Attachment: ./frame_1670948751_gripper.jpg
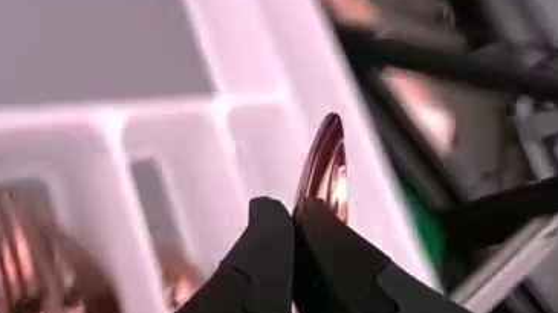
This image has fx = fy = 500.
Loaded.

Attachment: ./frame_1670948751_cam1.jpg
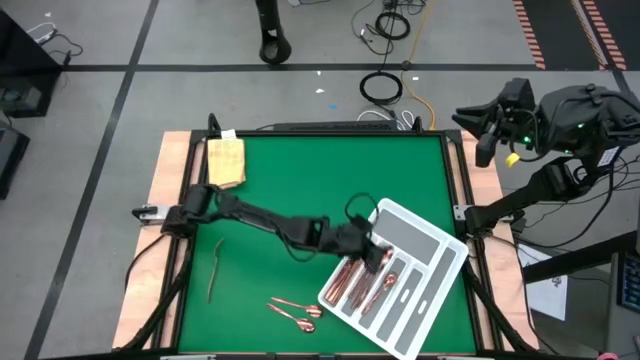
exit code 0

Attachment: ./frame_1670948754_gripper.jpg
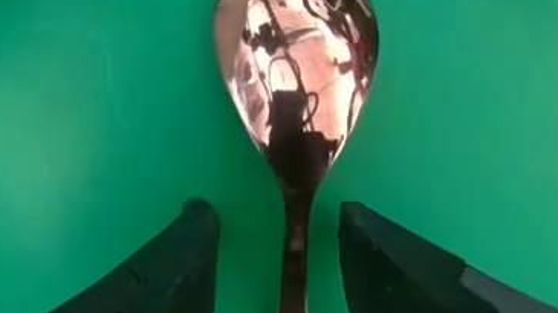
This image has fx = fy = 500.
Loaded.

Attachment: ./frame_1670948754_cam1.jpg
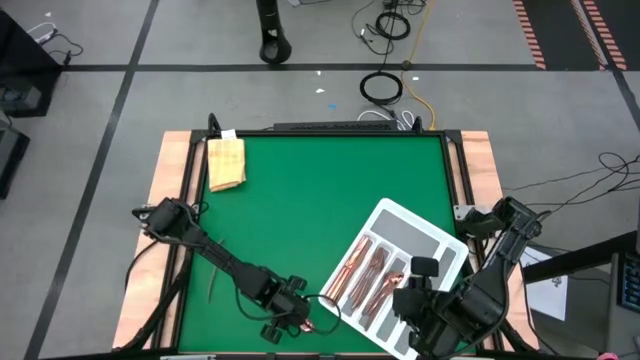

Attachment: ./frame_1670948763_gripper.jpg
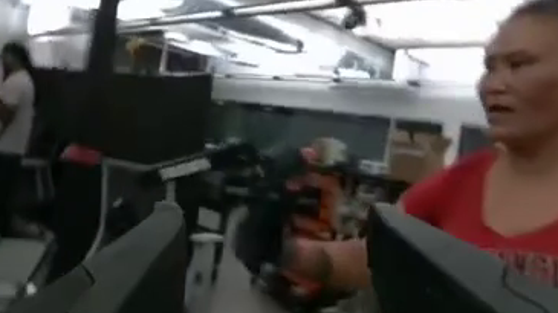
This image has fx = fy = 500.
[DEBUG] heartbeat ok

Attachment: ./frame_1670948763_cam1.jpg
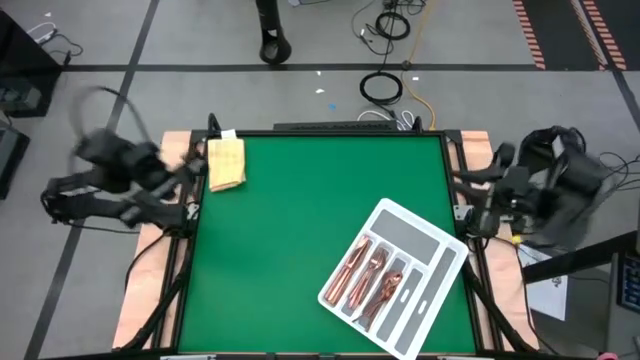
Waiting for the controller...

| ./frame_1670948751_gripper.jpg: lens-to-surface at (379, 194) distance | 32.1 cm |
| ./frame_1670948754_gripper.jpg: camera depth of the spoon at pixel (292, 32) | 10.3 cm |
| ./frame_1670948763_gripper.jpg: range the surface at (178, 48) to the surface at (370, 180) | 264.3 cm |
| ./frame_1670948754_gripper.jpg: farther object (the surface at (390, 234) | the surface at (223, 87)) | the surface at (223, 87) |
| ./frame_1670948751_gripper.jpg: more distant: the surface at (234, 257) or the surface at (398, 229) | the surface at (398, 229) |
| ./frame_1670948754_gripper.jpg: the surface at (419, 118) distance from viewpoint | 12.1 cm |
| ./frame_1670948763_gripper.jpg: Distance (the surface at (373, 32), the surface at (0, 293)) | 420.6 cm |
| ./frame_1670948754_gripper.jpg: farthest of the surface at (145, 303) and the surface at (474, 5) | the surface at (474, 5) |
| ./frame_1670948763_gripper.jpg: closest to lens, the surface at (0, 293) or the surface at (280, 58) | the surface at (0, 293) |
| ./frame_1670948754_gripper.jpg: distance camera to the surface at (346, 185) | 11.7 cm |
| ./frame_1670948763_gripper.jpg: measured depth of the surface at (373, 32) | 471.6 cm |
